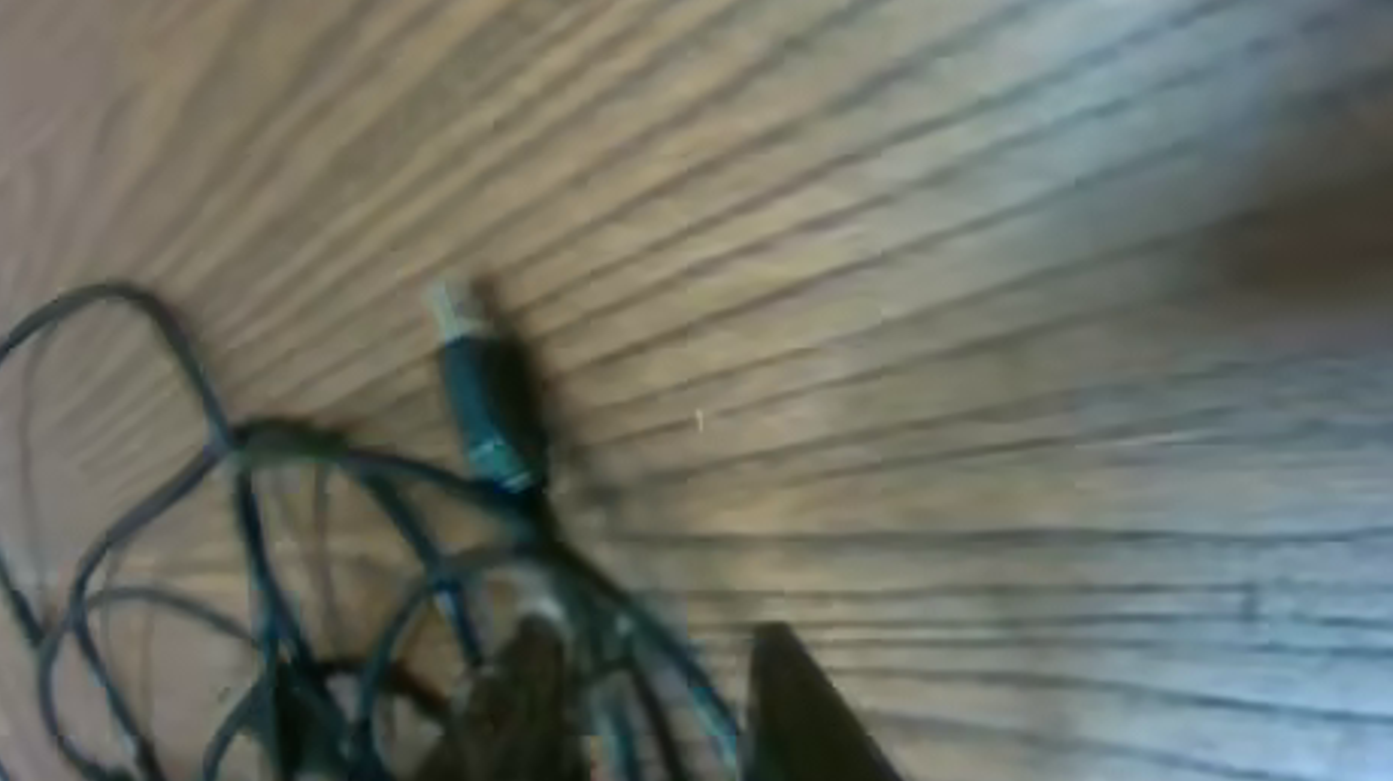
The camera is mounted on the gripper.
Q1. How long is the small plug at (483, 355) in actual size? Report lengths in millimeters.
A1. 40 millimeters

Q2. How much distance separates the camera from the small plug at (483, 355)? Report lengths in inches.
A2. 7.0 inches

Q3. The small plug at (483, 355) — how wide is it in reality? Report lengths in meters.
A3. 0.016 meters

